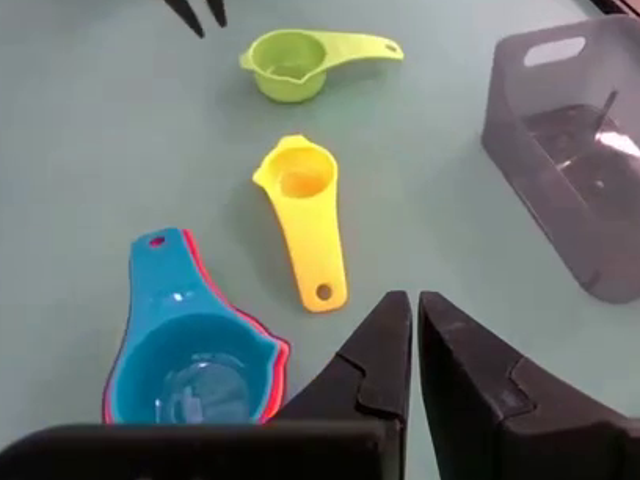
Where along the depth axis is the spot at (174, 129), counting from the camera? Use centimetres. Digits only. -> 42.8
What's the straight distance from the spot at (476, 146) over to the spot at (57, 392)? Use centimetres. Digits only. -> 34.0
Is the spot at (476, 146) further back in the scene than the spot at (57, 392)? -> yes
What depth would a depth sensor at the camera report for the spot at (196, 192)? Use centimetres. Digits only. -> 38.9
Say whether the spot at (192, 375) is located less than 10 centimetres from the camera that shot this. -> no
How far is the spot at (444, 29) from where the picture was taken? Use centimetres. Digits only. -> 50.0
What is the depth value of the spot at (101, 245)? Use centimetres. Digits only. -> 36.6
